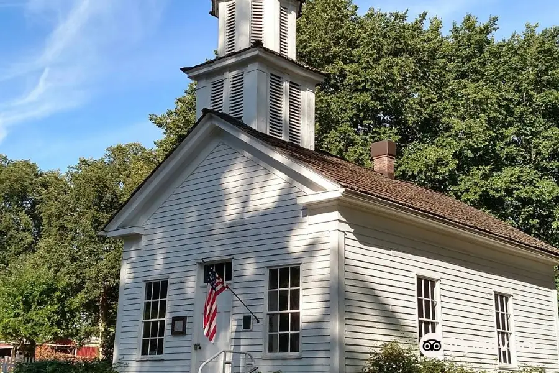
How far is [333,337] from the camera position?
40.7 ft

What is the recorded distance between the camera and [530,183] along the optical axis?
28.8 metres

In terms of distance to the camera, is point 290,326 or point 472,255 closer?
point 290,326

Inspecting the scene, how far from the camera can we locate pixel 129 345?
1641 centimetres

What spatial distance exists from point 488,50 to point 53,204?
28430 millimetres

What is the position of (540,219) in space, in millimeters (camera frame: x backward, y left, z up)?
(-29938, -11668, -1488)

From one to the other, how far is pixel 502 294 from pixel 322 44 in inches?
735

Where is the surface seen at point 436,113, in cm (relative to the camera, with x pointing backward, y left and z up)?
(-3194, -749, 349)

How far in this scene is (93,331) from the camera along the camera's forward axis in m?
43.8

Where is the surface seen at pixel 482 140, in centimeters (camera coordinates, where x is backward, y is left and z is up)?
(-2856, -869, 198)

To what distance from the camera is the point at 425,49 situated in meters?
32.8

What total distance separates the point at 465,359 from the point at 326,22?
71.6 feet

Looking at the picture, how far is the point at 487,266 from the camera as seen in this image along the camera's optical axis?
17.1m

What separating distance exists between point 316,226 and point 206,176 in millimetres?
3734

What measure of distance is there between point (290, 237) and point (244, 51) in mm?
6307

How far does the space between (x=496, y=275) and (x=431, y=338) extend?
20.4ft

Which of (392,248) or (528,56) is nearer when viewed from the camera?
(392,248)

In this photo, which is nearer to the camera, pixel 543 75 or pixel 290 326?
pixel 290 326

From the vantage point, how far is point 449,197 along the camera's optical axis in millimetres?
23547

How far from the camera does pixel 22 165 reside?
61.4 metres

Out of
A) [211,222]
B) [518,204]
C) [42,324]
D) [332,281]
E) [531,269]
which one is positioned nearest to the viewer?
[332,281]

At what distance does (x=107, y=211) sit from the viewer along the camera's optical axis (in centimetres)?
4281

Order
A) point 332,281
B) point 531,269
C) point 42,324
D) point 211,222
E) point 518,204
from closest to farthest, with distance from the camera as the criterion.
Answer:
1. point 332,281
2. point 211,222
3. point 531,269
4. point 518,204
5. point 42,324
